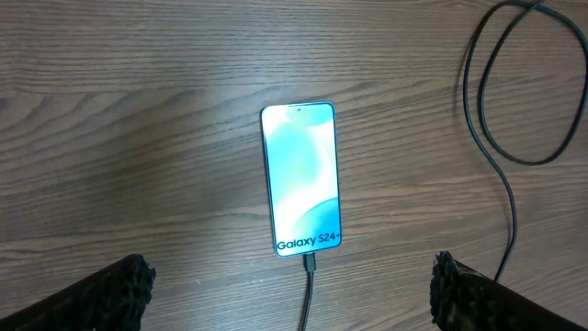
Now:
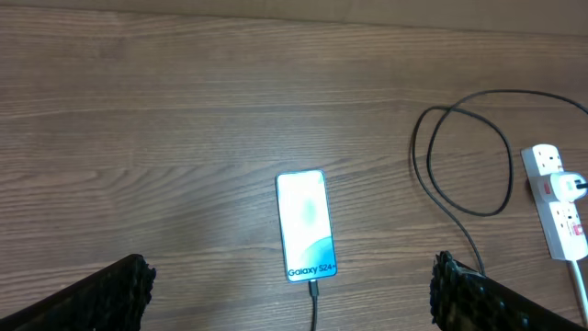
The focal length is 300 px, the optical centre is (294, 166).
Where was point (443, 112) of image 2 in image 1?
[518, 11]
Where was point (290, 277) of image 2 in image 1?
[280, 251]
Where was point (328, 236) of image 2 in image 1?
[333, 198]
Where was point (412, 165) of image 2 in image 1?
[459, 95]
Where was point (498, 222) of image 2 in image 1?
[545, 173]
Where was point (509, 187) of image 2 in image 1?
[573, 126]
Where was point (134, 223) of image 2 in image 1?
[38, 186]
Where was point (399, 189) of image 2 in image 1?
[435, 130]
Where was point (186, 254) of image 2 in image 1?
[129, 226]
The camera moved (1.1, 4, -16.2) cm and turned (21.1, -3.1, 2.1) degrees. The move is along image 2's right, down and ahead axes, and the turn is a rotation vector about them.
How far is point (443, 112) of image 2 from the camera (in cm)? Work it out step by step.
Match in image 1: (518, 11)
Lens distortion: small
Without the rotation = (518, 11) rotated by (-21.1, 3.1, -2.1) degrees = (513, 123)
Parallax in x = 513 - 443 = 70 px
Pixels from centre = 513 - 294 = 219 px
Depth = (focal length * move right - pixels from centre * move ahead) / parallax = (300 * 1.1 - 219 * (-16.2)) / 70 = (330 - (-3547.8)) / 70 = 3877.8 / 70 = 55.4 cm
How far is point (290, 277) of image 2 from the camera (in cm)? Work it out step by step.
Match in image 1: (280, 251)
Lens distortion: small
Without the rotation = (280, 251) rotated by (-21.1, 3.1, -2.1) degrees = (301, 392)
Parallax in y = 392 - 277 = 115 px
Pixels from centre = 392 - 166 = 226 px
Depth = (focal length * move down - pixels from centre * move ahead) / parallax = (300 * 4 - 226 * (-16.2)) / 115 = (1200 - (-3661.2)) / 115 = 4861.2 / 115 = 42.3 cm
